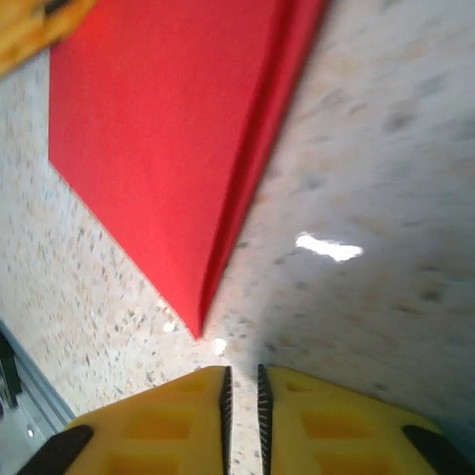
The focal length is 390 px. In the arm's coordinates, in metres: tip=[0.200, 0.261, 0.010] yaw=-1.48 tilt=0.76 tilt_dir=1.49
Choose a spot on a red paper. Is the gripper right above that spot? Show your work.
Red paper: pixel (171, 91)
Going straight down, the gripper lands at: (259, 375)
Gap right in the image ≈ -0.023 m
Gap up in the image ≈ 0.066 m
Image right, in the arm's axes = (cos(yaw), sin(yaw)) = (cos(-1.48), sin(-1.48)) = (0.091, -0.996)
Image up, in the arm's axes = (-sin(yaw), cos(yaw)) = (0.996, 0.091)
Move = gap right * image right + gap up * image up = -0.023 * (0.091, -0.996) + 0.066 * (0.996, 0.091) = (0.064, 0.029) m
Target = tip + move = (0.200, 0.261) + (0.064, 0.029) = (0.264, 0.290) m
Distance to move = sqrt(0.064^2 + 0.029^2) = 0.070 m
Lined up (within 0.02 m)? 0.070 >= 0.02, so no
